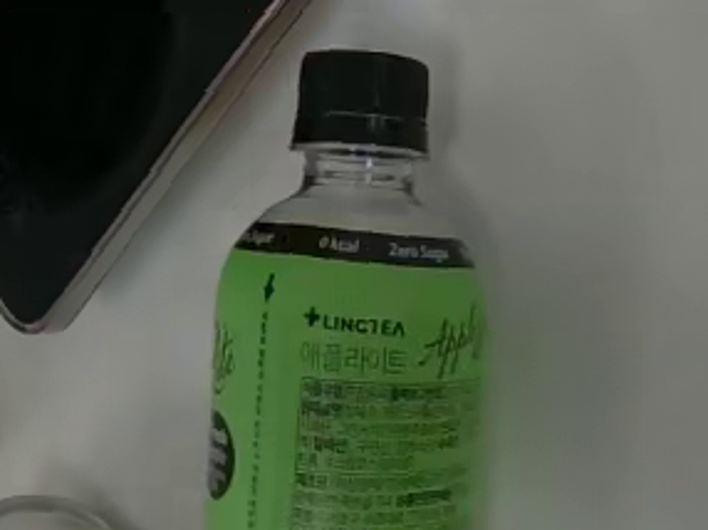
Is it false that the green bottle seen at x=347, y=360 is bigger than the black cap seen at x=335, y=95 in real life? no
Sweeping your gaze up the frame from its lower edge, which would you notice first, the black cap seen at x=335, y=95 or the green bottle seen at x=347, y=360? the green bottle
